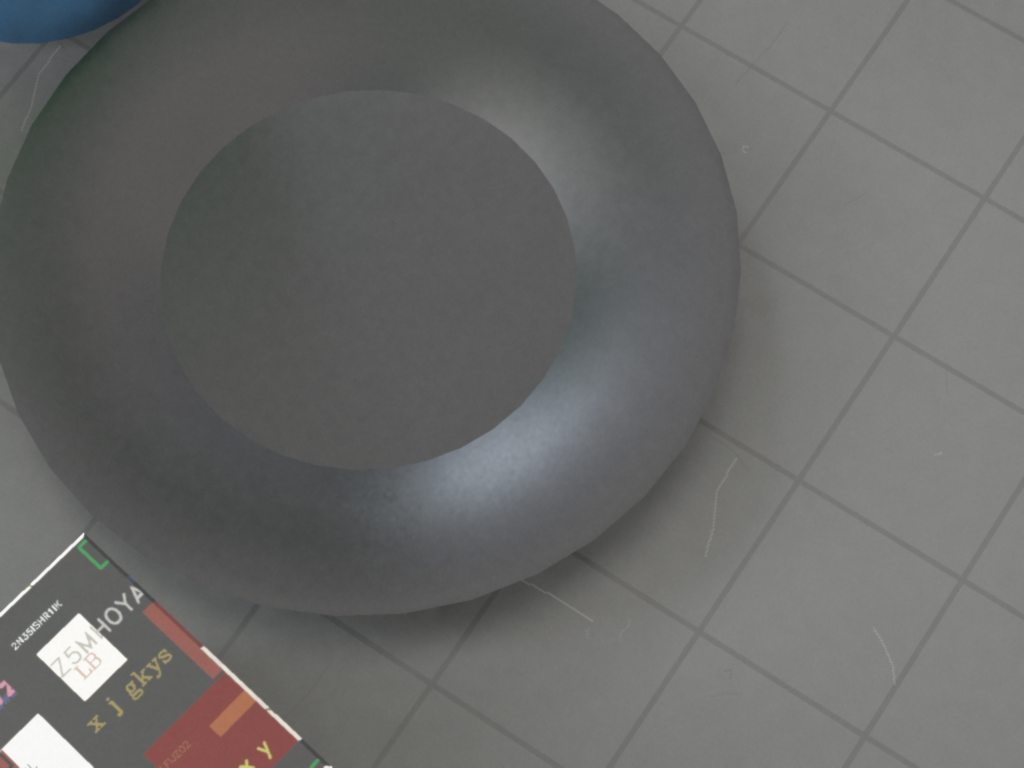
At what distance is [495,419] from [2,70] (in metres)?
0.152

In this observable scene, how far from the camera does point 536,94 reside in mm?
569

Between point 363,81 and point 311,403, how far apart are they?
0.273ft

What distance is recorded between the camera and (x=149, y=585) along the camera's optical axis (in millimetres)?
534

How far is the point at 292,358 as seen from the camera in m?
0.550

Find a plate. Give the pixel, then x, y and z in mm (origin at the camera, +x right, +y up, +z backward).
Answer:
(365, 290), at (-34, 22, -556)

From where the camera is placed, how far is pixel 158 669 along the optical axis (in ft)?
1.468

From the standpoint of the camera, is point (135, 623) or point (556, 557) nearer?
point (135, 623)

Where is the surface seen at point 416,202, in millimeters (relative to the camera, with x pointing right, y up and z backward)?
(-22, 43, -564)

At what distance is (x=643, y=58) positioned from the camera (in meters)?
0.566

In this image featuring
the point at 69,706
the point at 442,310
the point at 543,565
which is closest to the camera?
the point at 69,706

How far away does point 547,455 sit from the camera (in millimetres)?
534

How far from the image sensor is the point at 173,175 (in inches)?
22.26

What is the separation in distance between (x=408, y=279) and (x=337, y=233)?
21mm

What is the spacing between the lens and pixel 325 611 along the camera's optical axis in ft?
1.694

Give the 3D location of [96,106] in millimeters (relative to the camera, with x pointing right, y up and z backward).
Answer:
(-98, 65, -564)

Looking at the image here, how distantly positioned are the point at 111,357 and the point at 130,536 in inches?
1.77

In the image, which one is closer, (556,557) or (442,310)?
(556,557)
